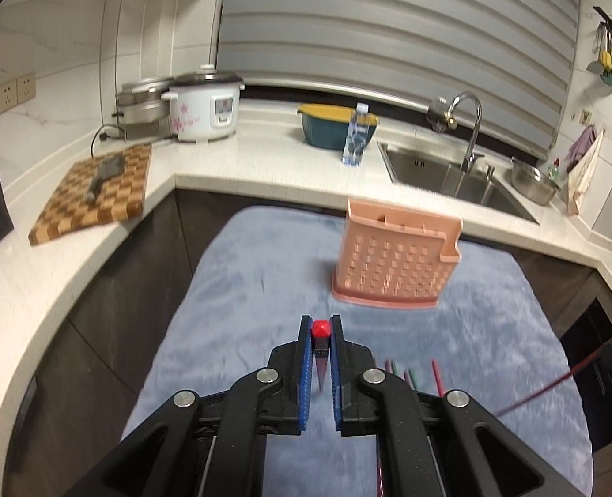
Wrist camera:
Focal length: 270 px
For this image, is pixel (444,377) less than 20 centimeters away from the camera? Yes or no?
No.
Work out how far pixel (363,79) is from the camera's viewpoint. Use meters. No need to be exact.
0.95 meters.
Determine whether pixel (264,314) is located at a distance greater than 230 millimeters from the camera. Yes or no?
Yes.
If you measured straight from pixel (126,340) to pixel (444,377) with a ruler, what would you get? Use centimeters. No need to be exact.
63 centimeters.
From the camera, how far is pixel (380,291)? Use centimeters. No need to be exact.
41 centimeters.
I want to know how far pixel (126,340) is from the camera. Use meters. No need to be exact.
0.50 meters.
